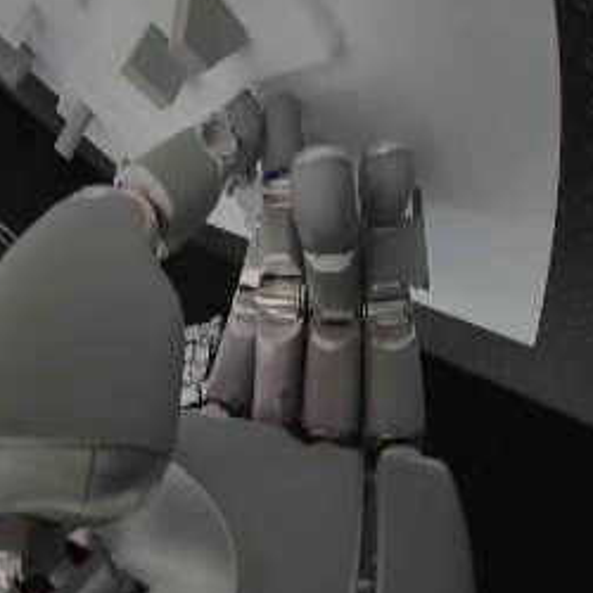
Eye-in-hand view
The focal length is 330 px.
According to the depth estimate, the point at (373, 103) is 9.4cm from the camera.
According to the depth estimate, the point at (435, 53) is 7.0cm from the camera.
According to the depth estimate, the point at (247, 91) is 10.2cm from the camera.
